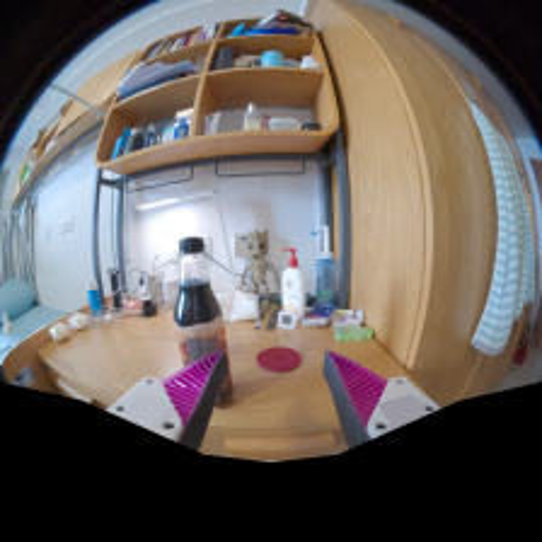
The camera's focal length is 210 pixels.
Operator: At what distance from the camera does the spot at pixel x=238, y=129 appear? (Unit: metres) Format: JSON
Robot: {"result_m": 0.720}
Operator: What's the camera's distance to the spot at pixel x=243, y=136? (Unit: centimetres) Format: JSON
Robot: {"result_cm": 49.9}
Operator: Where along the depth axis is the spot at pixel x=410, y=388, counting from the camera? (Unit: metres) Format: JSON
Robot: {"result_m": 0.075}
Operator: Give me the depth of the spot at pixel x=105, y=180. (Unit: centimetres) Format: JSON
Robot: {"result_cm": 56.4}
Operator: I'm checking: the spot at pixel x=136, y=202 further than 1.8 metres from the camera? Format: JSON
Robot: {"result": false}
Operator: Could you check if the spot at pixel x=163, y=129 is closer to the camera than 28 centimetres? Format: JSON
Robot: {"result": false}
